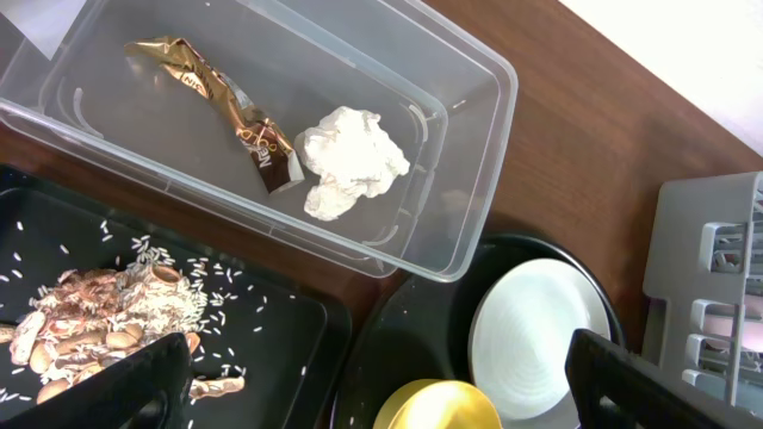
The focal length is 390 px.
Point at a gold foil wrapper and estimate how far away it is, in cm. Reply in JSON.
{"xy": [260, 136], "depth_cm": 29.8}
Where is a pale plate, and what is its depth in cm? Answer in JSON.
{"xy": [541, 303], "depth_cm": 42.6}
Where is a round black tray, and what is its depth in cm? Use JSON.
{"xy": [411, 346], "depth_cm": 36.7}
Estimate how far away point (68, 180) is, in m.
0.278
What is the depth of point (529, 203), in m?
0.444
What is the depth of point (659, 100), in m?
0.559
